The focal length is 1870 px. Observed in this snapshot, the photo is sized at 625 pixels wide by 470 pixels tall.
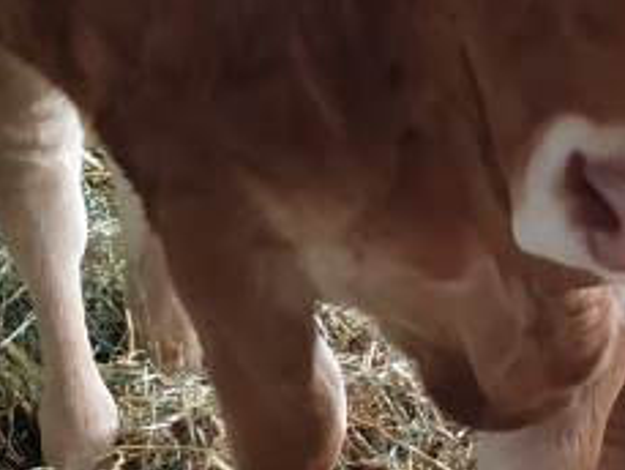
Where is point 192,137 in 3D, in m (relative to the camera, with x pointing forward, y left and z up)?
(2.02, 0.12, 0.10)

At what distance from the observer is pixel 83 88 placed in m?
2.30

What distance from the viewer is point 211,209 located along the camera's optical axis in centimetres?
206

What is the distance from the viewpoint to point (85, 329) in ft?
10.5

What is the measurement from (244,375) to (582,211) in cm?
79

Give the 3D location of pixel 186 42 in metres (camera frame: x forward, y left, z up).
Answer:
(1.97, 0.12, 0.20)

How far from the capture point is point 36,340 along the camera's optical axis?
3.39m

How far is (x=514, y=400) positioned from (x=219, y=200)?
15.2 inches

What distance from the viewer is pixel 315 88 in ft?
6.28

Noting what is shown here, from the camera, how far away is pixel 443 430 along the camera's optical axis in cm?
318

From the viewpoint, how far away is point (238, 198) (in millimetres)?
2031

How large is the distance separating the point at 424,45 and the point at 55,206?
4.45 feet

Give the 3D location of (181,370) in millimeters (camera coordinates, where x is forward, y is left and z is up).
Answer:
(3342, 210, -228)

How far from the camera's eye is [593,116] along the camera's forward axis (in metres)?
1.46

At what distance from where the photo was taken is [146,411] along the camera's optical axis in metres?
3.19

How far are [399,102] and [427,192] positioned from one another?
0.37 feet

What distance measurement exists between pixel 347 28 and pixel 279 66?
0.08m
